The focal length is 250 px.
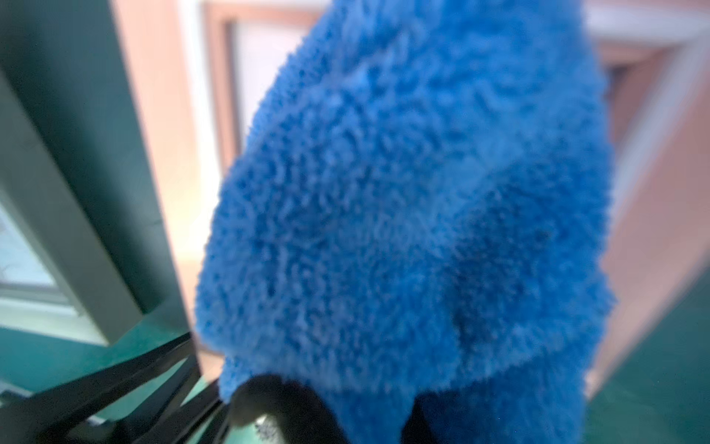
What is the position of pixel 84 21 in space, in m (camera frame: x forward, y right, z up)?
(0.089, -0.096, 0.066)

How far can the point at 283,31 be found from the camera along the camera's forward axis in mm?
68

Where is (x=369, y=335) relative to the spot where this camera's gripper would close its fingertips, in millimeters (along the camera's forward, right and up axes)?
(-41, 3, 27)

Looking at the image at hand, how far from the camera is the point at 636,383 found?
0.311 ft

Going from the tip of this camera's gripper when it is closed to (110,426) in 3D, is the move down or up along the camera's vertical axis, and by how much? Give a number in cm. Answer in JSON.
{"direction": "down", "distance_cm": 3.5}

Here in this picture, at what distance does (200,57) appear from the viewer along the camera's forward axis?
0.231 ft

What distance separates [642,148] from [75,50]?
18.8cm

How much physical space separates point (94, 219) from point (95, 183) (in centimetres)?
2.5

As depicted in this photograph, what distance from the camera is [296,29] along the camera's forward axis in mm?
67

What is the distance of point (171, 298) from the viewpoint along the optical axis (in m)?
0.148

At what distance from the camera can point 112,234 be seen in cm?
13.5

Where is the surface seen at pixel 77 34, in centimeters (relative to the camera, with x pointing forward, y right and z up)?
(9.2, -10.2, 6.4)

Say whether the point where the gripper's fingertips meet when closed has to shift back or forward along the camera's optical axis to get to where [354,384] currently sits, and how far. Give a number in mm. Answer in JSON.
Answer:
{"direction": "back", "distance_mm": 43}

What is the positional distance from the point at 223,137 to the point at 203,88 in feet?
0.045

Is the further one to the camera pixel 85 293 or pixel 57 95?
pixel 85 293

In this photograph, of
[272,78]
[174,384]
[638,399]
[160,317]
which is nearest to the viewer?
[272,78]

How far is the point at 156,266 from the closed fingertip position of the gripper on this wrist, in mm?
121

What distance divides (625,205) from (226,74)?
120 millimetres

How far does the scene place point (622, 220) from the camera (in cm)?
7.1

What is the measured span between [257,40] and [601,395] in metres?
0.173

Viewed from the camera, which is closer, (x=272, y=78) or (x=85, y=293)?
(x=272, y=78)

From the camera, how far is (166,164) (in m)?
0.090

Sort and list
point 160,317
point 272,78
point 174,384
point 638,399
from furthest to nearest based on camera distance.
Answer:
point 160,317 → point 174,384 → point 638,399 → point 272,78

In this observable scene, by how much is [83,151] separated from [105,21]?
59mm

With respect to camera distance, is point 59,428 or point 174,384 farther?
point 174,384

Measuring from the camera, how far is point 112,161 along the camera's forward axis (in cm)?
11.3

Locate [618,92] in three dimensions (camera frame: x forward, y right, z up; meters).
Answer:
(0.061, 0.066, 0.029)
